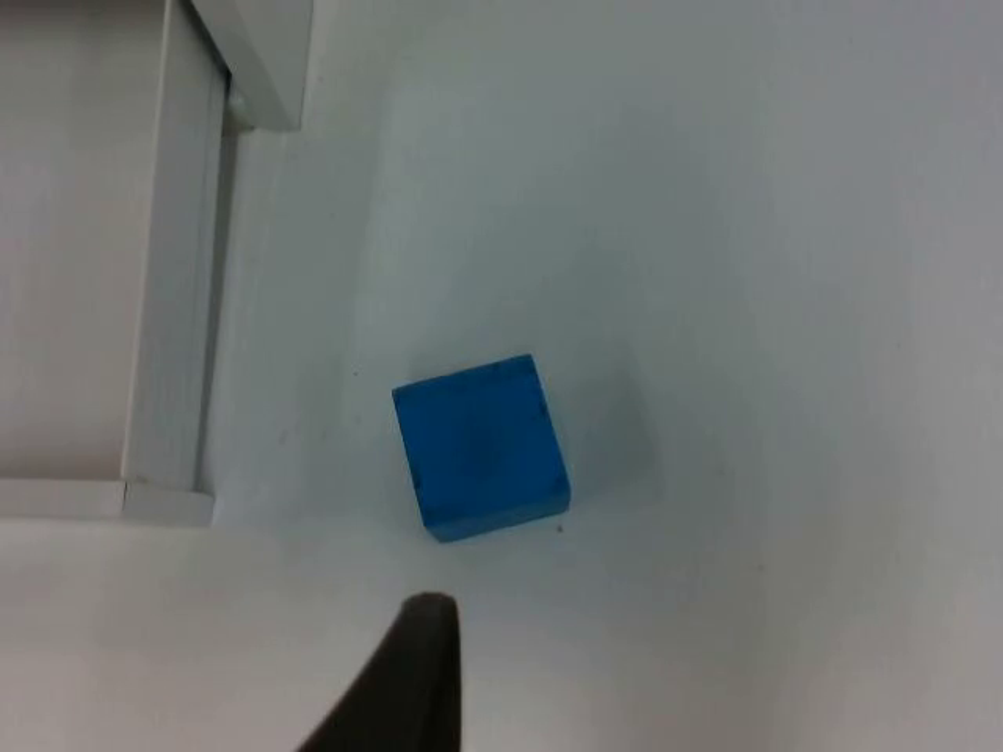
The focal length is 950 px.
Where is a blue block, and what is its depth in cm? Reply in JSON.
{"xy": [481, 450], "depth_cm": 30.8}
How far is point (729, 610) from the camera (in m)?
0.337
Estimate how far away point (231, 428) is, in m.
0.367
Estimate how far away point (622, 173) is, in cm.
38.7
